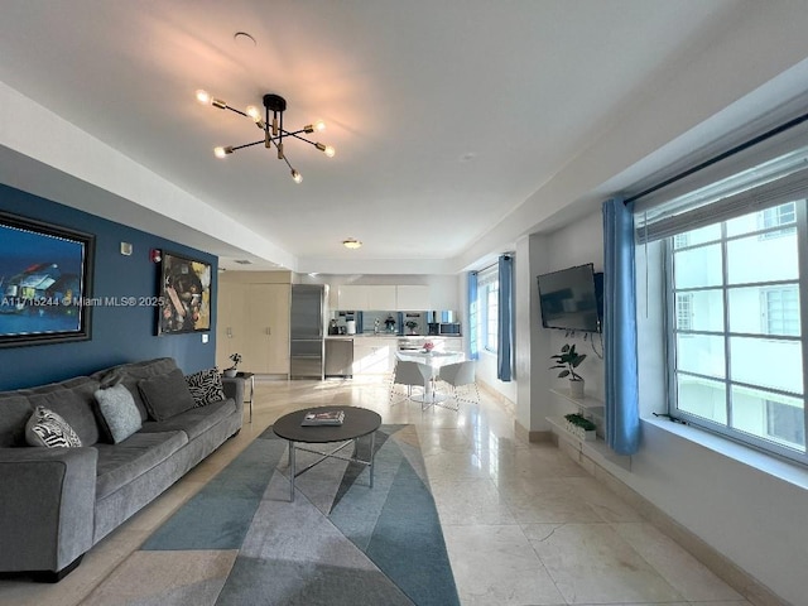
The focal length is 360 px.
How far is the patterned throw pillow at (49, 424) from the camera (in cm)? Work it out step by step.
Edges: (25, 437), (79, 437)
Physical size ≈ 32.5 cm
Size in pixels = 79 - 25 = 54 px
Depth = focal length * physical size / size in pixels = 360 * 32.5 / 54 = 216.7 cm
